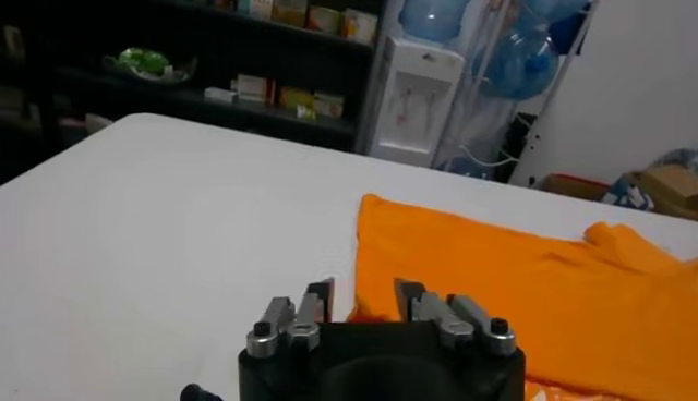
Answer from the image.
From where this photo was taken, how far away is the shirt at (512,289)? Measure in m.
The shirt at (512,289) sits about 0.376 m away.
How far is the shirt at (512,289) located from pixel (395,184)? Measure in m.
My estimate is 0.220 m.
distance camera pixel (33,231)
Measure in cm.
Somewhere near 31.2 cm.
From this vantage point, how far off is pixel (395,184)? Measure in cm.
Depth: 53.0 cm.
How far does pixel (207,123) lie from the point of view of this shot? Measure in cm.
About 187.1 cm.
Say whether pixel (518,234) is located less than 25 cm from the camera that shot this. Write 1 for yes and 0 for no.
0
